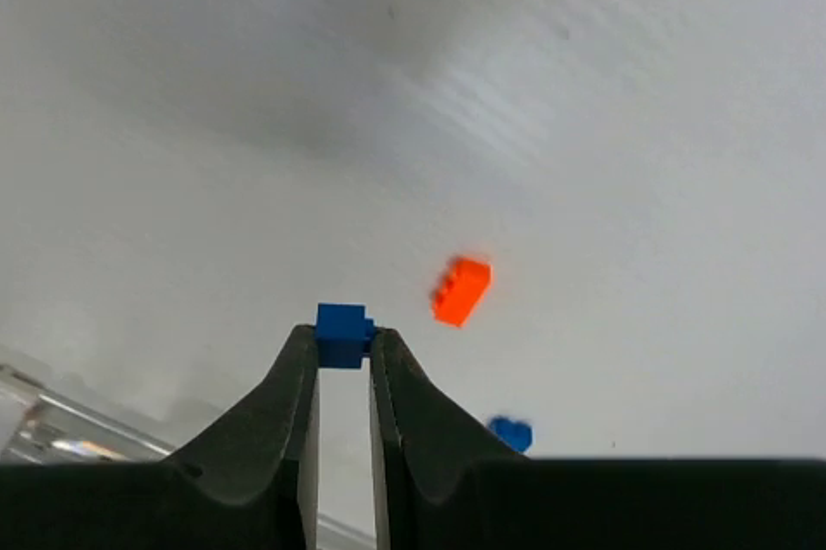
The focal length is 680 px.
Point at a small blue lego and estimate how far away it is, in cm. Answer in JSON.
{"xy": [343, 329], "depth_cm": 13.7}
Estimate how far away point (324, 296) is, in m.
0.233
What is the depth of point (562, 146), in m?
0.180
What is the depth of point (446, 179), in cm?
19.2
